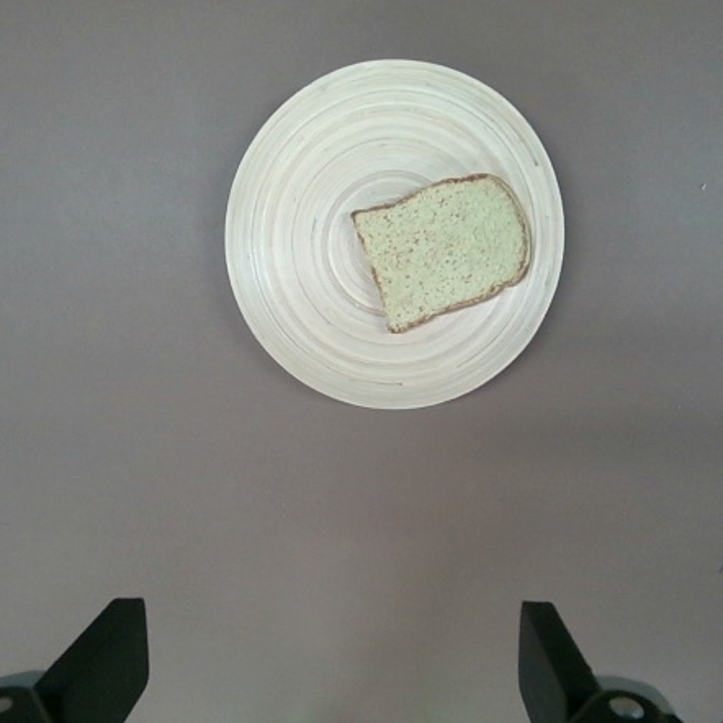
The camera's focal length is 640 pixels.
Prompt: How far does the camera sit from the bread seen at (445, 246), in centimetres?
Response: Maybe 56.7 centimetres.

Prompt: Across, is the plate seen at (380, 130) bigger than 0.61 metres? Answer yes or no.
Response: No.

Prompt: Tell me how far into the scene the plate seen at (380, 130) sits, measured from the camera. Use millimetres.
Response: 561 millimetres from the camera.

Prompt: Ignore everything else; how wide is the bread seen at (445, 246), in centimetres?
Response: About 14.4 centimetres across.

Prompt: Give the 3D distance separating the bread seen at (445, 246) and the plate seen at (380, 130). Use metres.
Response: Roughly 0.118 metres.

